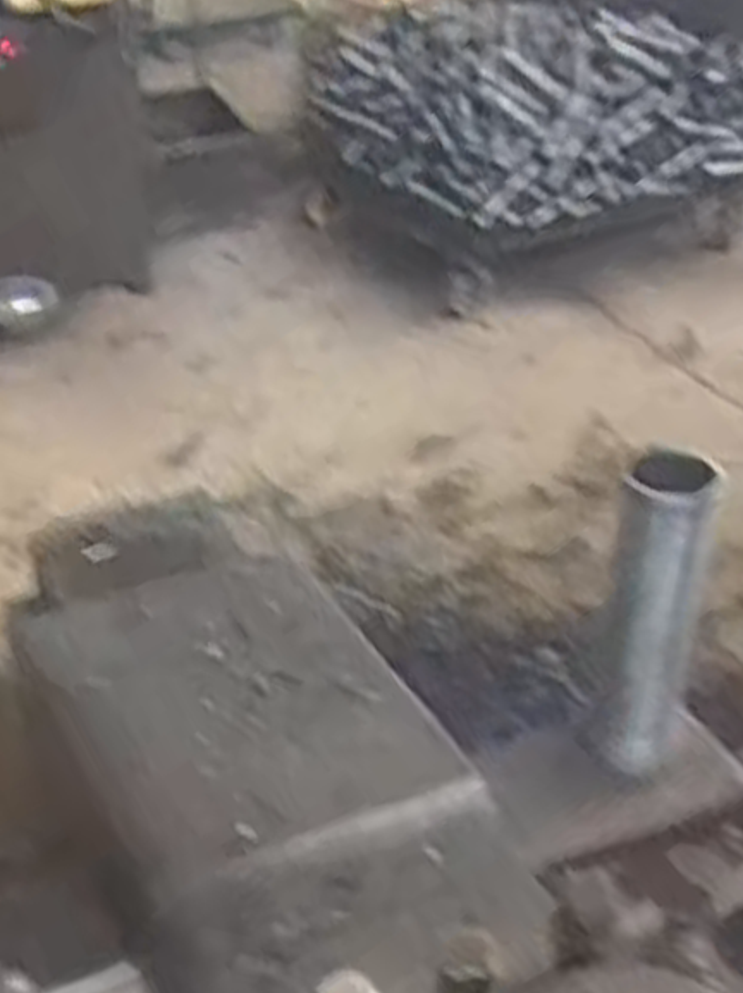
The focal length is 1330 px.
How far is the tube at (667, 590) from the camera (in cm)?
71.9
